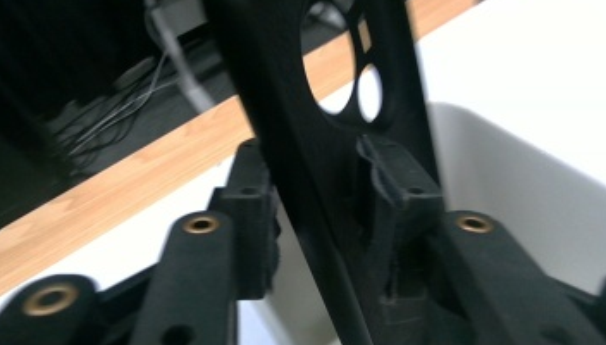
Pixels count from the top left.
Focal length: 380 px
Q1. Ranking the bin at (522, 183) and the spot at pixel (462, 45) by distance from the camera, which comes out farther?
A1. spot at pixel (462, 45)

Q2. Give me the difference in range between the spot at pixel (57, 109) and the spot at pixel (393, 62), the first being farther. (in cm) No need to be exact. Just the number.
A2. 165

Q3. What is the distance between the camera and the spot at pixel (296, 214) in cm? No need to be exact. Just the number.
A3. 10

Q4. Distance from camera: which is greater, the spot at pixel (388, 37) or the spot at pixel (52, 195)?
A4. spot at pixel (52, 195)

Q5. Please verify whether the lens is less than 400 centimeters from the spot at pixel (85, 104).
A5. yes

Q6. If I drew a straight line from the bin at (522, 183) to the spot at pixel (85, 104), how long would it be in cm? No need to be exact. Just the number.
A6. 205

